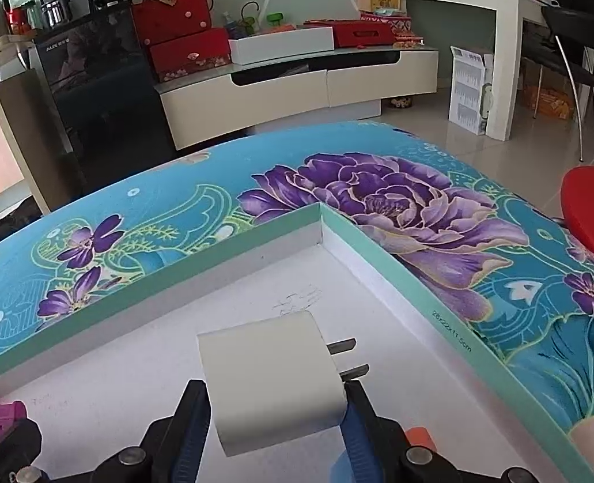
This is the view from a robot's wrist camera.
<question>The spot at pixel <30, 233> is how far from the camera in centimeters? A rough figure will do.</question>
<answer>About 30 cm.</answer>
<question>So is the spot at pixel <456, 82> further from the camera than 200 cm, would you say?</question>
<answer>No.</answer>
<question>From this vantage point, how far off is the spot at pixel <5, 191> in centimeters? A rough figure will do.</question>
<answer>About 115 cm.</answer>
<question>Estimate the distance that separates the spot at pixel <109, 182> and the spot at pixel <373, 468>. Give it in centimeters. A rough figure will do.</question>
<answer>About 128 cm.</answer>
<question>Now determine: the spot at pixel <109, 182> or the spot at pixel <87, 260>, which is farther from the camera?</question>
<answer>The spot at pixel <109, 182>.</answer>
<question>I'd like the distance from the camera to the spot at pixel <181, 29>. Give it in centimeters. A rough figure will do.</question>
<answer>About 115 cm.</answer>
